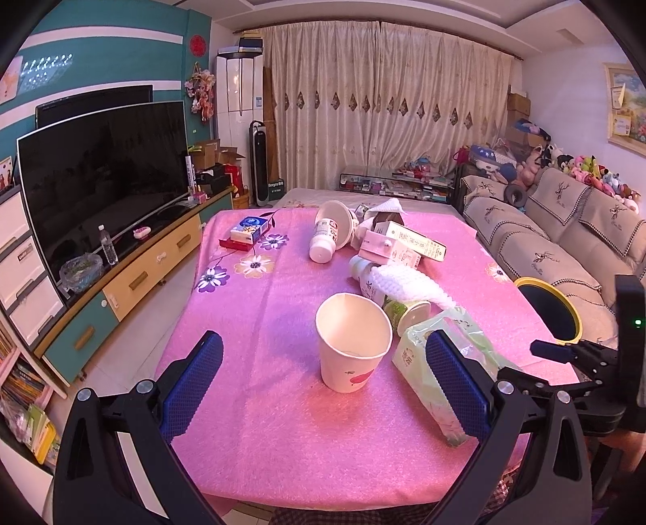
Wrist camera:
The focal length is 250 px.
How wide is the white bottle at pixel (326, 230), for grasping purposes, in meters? About 0.042 m, judging by the image.
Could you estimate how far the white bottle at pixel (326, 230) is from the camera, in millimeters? I'd say 436 mm.
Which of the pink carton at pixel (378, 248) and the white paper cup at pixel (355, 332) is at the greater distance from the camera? I think the pink carton.
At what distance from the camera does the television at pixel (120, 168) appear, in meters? That's 1.122 m.
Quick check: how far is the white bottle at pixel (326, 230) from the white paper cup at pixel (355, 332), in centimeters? Estimated: 22.7 cm.
